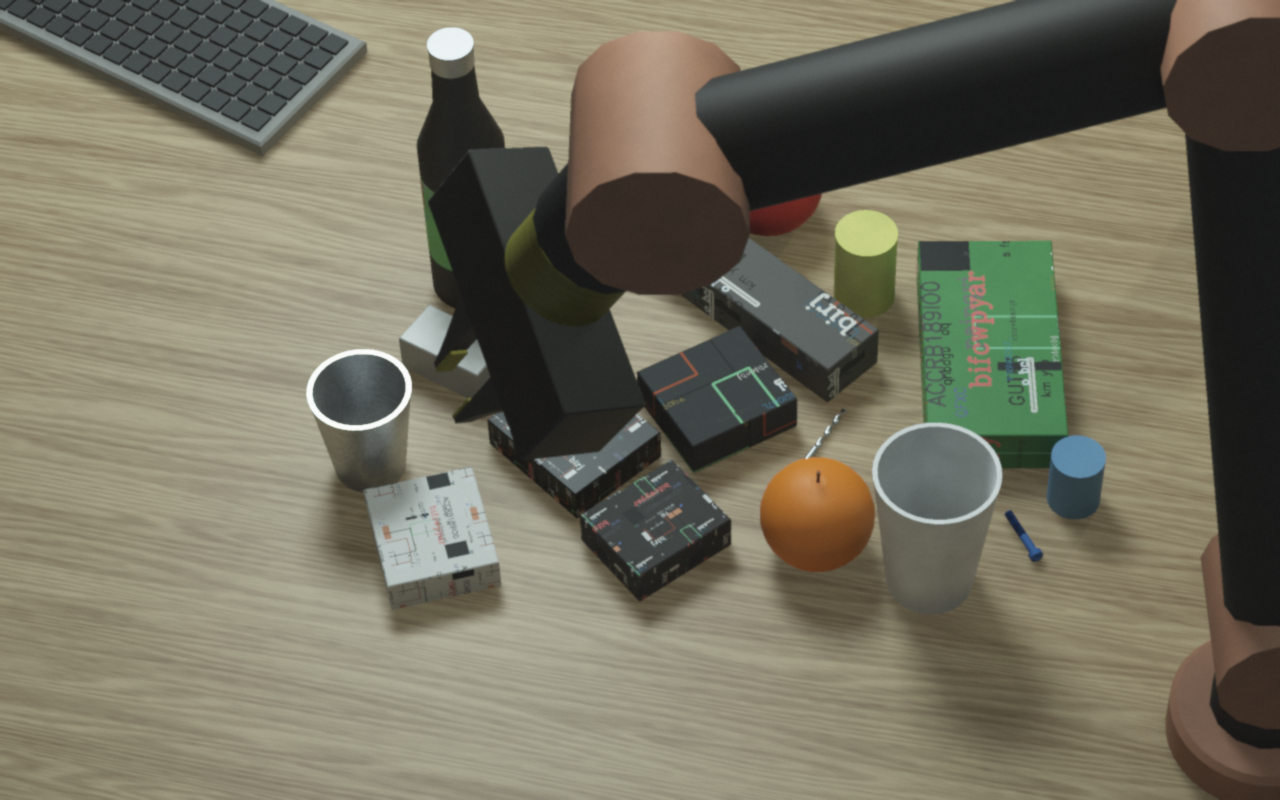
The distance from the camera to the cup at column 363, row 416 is 2.1 m.
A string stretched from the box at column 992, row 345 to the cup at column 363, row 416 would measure 0.4 m.
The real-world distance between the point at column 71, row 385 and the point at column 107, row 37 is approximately 0.3 m.
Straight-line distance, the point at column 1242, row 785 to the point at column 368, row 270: 0.7 m.
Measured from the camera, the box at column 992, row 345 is 2.1 m away.
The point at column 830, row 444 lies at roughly 2.1 m from the camera.
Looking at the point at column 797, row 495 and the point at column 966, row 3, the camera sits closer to the point at column 797, row 495.
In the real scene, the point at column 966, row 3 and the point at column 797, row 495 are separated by 0.6 m, point to point.
